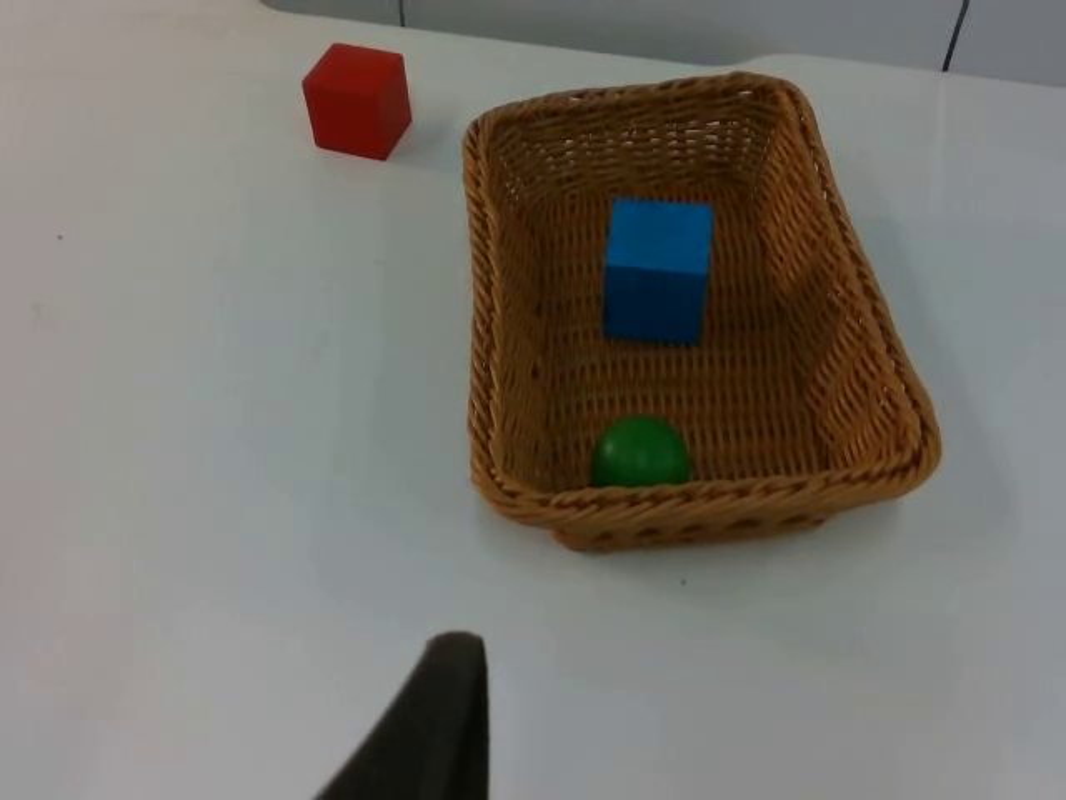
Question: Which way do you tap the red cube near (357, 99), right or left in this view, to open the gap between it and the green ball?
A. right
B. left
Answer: B

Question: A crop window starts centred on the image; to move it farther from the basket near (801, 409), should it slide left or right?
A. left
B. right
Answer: A

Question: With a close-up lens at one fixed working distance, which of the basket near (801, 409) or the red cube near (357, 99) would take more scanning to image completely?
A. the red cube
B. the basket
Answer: B

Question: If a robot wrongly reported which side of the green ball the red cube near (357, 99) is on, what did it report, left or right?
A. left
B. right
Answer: B

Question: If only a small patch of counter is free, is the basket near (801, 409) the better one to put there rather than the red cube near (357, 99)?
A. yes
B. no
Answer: B

